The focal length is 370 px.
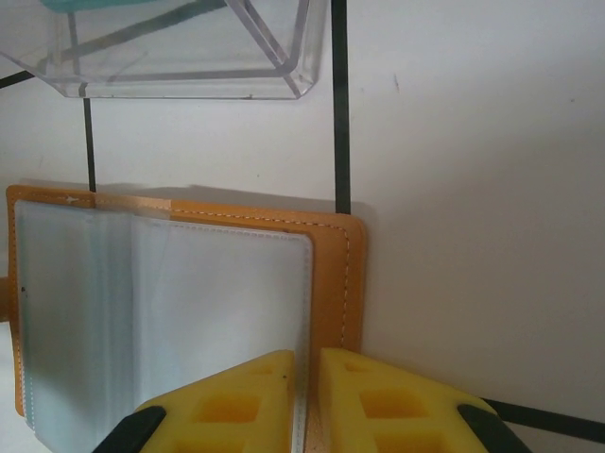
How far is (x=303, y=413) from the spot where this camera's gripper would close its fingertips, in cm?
1.4

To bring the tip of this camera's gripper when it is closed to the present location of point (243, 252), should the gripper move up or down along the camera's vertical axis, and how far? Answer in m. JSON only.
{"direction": "up", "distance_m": 0.029}

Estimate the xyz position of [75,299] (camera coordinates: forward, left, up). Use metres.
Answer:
(0.128, 0.078, -0.024)

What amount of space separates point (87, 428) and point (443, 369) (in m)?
0.126

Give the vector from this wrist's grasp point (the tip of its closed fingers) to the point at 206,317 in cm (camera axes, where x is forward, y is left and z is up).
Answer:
(1.4, 2.9, 0.9)

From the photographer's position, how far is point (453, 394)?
0.216ft

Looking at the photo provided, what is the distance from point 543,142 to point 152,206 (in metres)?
0.103

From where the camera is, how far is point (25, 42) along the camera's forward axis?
0.487ft

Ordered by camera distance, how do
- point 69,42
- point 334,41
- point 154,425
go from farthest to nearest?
point 69,42 > point 334,41 > point 154,425

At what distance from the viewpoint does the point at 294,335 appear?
9.4 centimetres

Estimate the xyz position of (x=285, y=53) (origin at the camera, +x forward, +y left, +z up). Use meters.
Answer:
(0.091, 0.004, 0.043)

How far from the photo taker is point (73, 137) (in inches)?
5.53

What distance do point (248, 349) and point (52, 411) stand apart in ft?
0.334

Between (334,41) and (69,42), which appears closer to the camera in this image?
(334,41)

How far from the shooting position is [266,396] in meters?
0.067

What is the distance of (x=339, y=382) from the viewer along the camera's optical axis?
7.1 cm

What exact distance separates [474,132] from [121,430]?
8.3cm

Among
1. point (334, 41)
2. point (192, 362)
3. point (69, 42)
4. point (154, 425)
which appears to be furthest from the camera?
point (69, 42)

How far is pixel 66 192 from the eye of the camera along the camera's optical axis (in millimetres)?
141

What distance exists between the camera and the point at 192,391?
69 millimetres

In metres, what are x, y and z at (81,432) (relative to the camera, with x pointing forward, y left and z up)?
(0.135, 0.081, -0.074)

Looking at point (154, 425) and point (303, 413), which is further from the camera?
point (303, 413)

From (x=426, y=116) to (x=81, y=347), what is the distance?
13.1 centimetres

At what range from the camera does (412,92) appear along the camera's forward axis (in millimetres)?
80

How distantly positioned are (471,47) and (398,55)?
15 mm

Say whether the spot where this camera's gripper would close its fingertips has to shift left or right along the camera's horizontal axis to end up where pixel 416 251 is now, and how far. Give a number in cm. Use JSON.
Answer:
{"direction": "right", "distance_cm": 2.3}
